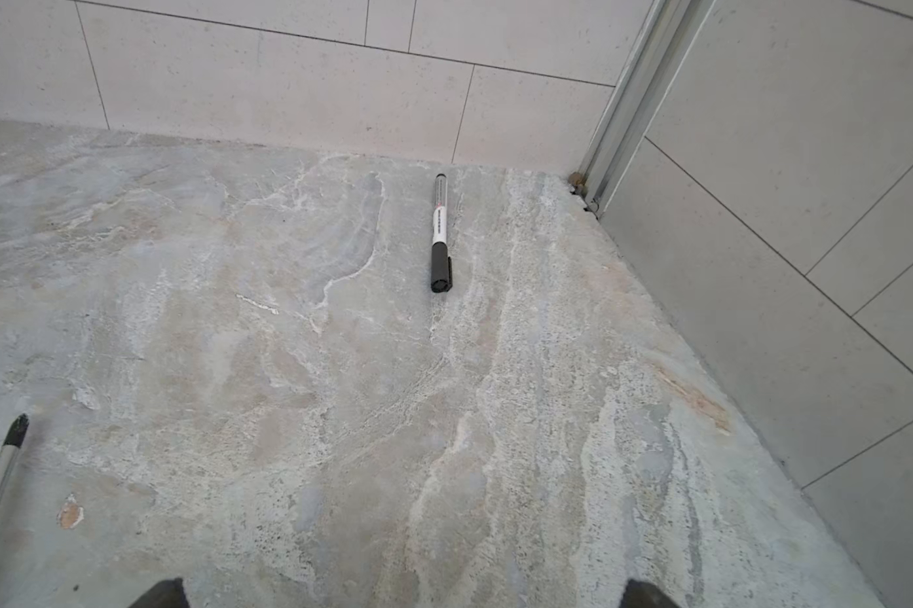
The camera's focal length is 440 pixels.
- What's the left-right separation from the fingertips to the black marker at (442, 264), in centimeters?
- Right by 1.9 cm
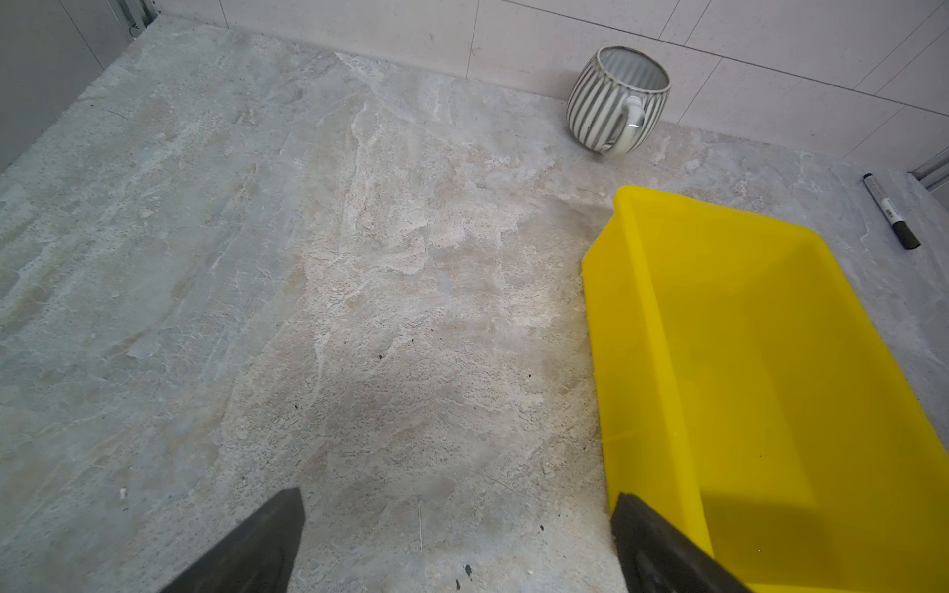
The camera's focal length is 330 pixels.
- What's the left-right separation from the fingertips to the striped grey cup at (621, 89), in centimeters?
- Right by 14.8 cm
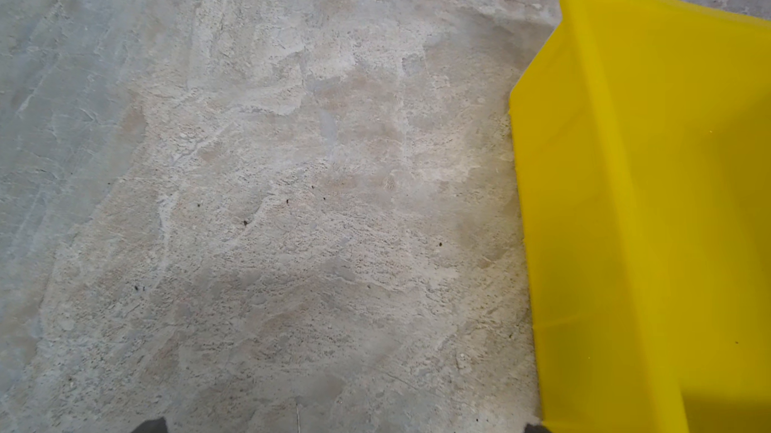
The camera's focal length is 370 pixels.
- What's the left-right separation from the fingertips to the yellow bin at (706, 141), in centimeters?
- Right by 25.2 cm
